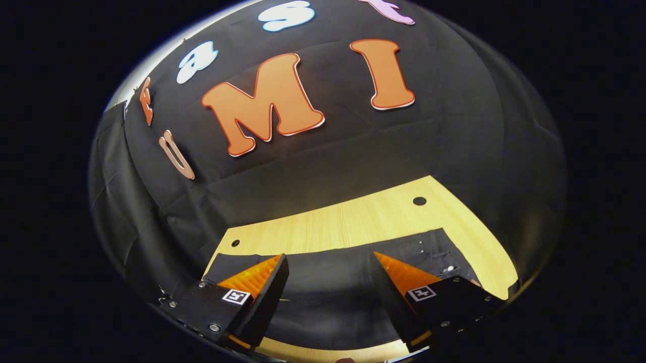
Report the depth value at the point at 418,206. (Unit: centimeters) 53.3 cm
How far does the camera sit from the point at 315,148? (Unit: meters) 0.531 m
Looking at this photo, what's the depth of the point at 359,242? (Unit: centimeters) 49.6 cm
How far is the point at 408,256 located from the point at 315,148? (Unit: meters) 0.481 m
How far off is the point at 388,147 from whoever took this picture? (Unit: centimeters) 54.7 cm
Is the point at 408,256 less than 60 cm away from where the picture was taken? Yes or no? yes
